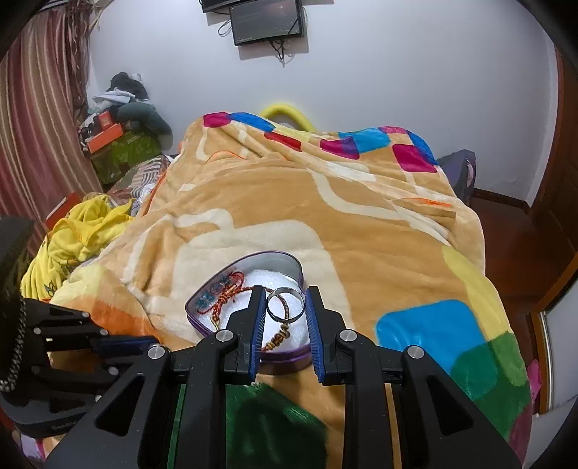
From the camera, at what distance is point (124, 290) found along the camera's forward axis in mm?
178

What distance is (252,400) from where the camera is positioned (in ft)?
0.39

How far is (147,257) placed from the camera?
235 mm

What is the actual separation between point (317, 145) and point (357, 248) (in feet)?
1.61

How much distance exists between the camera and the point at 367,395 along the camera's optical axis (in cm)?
4.9

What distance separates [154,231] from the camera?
26.5 cm

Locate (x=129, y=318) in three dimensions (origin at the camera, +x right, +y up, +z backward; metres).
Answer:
(-0.141, -0.074, -0.164)

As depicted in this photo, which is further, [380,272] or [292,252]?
[292,252]

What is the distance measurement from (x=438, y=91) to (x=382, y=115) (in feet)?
1.33

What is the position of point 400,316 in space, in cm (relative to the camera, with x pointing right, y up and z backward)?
(10.0, -6.5, -16.0)

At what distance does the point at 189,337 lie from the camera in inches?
6.44

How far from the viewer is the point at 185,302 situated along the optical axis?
19.5cm

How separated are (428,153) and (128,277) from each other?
69.0 cm

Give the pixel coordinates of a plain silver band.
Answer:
(285, 305)

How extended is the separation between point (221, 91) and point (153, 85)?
1.986 feet

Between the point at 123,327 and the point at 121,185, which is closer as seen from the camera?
the point at 123,327

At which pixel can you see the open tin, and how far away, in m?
[202,299], 0.162 m

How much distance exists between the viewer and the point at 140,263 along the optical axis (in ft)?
0.74

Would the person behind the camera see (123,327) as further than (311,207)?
No
